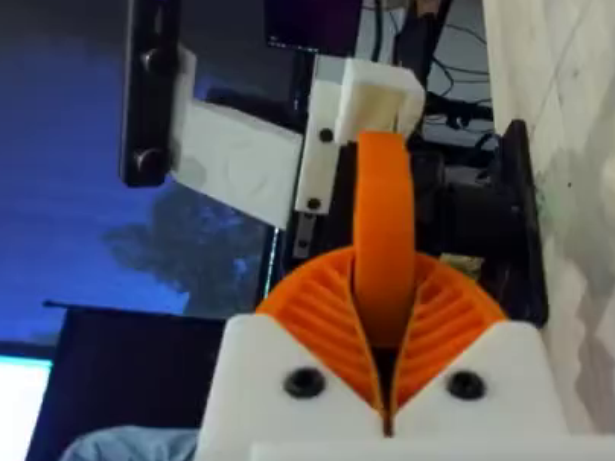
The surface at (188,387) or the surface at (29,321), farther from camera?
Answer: The surface at (29,321)
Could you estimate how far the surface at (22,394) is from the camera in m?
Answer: 2.30 meters
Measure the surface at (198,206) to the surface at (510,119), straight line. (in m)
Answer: 2.17 meters
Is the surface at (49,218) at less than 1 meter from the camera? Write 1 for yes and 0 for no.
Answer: 0
